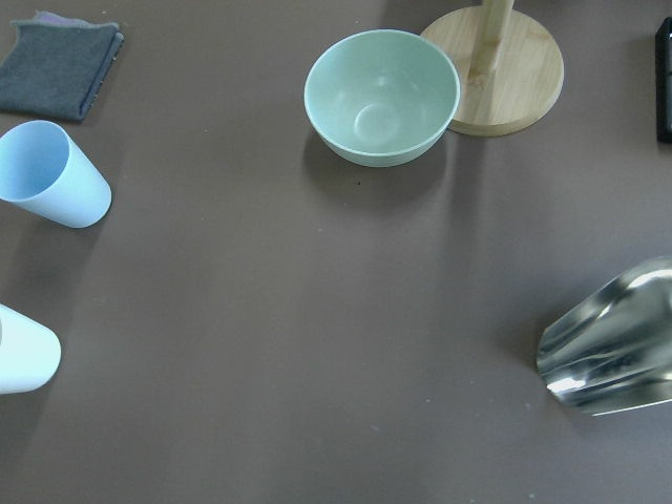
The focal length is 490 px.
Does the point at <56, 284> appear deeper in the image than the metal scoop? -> Yep
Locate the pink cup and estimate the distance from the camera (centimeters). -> Not in this picture
